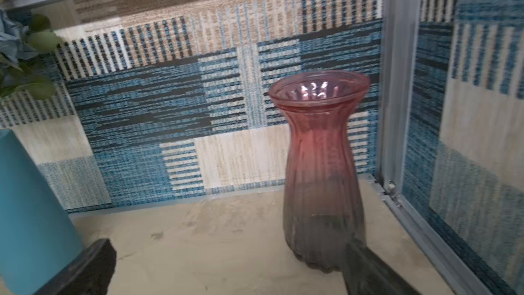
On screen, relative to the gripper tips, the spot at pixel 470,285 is lower.
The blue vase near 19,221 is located 355 mm from the end effector's fingertips.
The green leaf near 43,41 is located 447 mm from the end effector's fingertips.
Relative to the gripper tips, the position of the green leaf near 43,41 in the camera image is higher.
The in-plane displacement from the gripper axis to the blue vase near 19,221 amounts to 270 mm left and 164 mm down.
